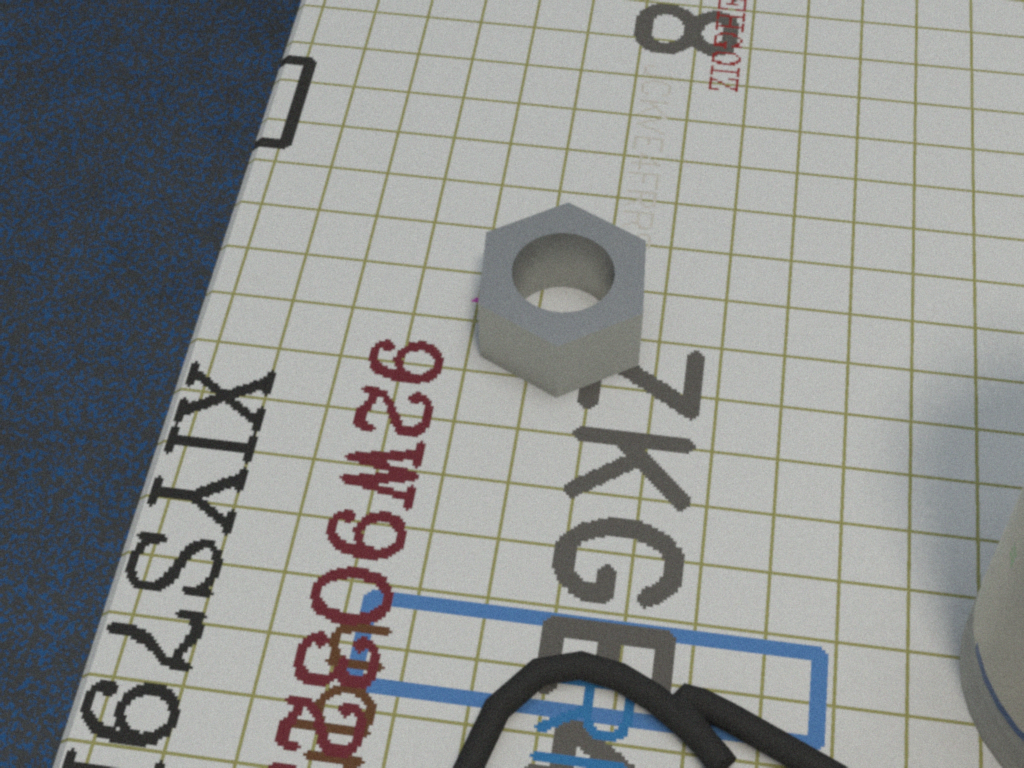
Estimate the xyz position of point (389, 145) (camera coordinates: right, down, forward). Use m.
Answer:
(-0.033, -0.064, 0.462)

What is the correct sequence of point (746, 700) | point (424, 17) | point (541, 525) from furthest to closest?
point (424, 17), point (541, 525), point (746, 700)

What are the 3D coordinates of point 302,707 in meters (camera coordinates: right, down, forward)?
(-0.044, 0.068, 0.365)

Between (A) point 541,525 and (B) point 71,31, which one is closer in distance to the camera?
(A) point 541,525

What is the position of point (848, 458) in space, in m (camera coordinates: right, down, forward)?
(0.078, 0.017, 0.402)

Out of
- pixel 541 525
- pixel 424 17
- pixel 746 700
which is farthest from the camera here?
pixel 424 17

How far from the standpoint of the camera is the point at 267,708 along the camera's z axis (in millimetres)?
365

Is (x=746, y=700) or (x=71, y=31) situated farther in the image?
(x=71, y=31)

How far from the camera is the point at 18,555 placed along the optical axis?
1.376m

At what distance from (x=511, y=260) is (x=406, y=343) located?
0.034 m

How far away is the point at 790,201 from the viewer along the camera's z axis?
0.449m

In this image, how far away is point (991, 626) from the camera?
1.127 feet

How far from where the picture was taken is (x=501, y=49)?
19.02 inches

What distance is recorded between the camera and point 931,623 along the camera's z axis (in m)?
0.376

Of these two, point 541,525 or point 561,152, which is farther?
point 561,152

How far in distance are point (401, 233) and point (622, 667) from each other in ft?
0.448

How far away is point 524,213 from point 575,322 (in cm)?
5.7

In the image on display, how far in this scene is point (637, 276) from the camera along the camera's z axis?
1.338 ft

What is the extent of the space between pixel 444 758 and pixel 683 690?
0.169 ft

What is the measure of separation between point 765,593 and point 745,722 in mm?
35

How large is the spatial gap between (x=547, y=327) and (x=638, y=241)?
0.112ft

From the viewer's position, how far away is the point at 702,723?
0.356 meters

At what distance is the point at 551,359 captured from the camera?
1.316 feet
